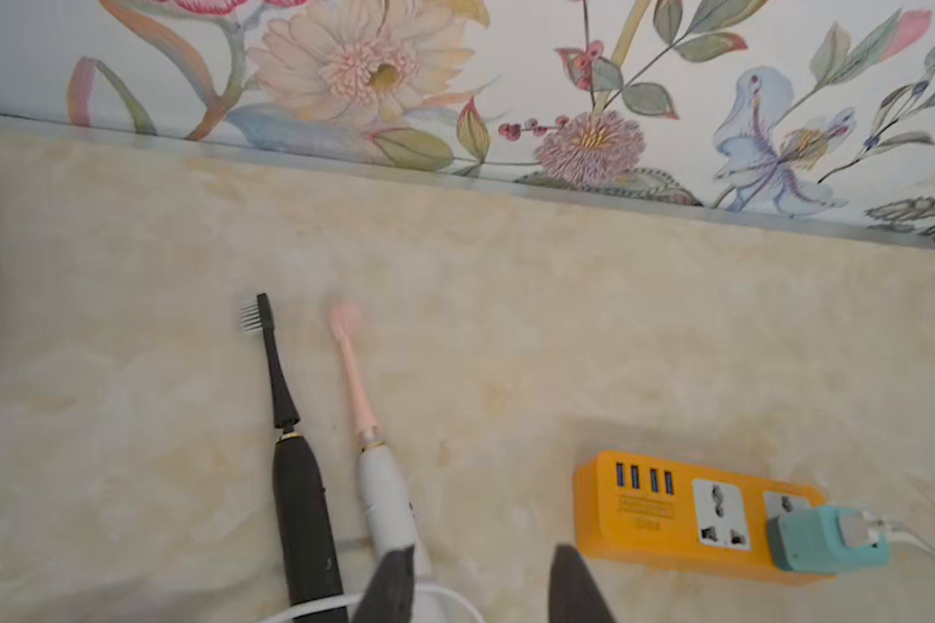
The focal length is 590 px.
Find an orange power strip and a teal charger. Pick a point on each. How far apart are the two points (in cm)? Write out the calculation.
Orange power strip: pixel (660, 513), depth ≈ 33.1 cm
Teal charger: pixel (823, 538), depth ≈ 30.8 cm
Difference across the image ≈ 7.9 cm
Depth difference = 33.1 − 30.8 = 2.3 cm
Total distance = √(difference across the image² + depth difference²) = √(7.9² + 2.3²) = 8.2 cm
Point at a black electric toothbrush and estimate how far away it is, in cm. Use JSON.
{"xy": [302, 509], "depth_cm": 28.4}
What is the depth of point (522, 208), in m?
0.46
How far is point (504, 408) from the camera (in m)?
0.37
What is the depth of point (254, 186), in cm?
39.5
